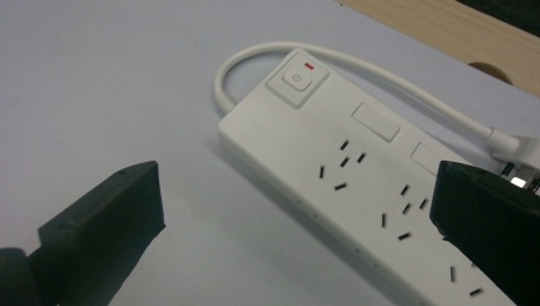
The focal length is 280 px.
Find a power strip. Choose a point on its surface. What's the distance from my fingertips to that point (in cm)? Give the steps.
Where the fingertips would meet: pixel (291, 168), depth ≈ 11.2 cm
Power strip: pixel (345, 157), depth ≈ 16.7 cm
Ahead = object depth − fingertip depth = 16.7 − 11.2 = 5.5 cm
Right of the fingertips ≈ 3.7 cm
Down from the fingertips ≈ -0.4 cm
Total distance = √(ahead² + right² + down²) = √(5.5² + 3.7² + (-0.4)²) = 6.6 cm
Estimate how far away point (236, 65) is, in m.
0.217
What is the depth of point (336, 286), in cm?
16.3
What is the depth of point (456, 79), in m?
0.217
